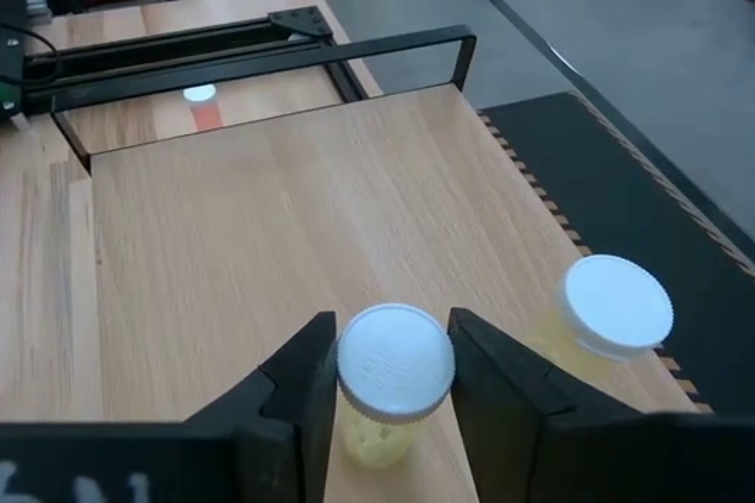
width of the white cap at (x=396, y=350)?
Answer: I'd estimate 2.5 cm.
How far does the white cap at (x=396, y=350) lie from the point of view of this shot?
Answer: That's 9.9 cm.
